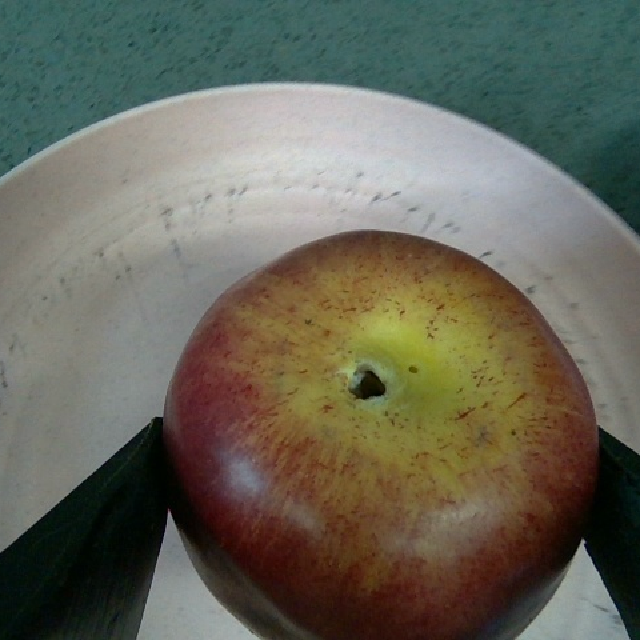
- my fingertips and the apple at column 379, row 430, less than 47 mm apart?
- Yes
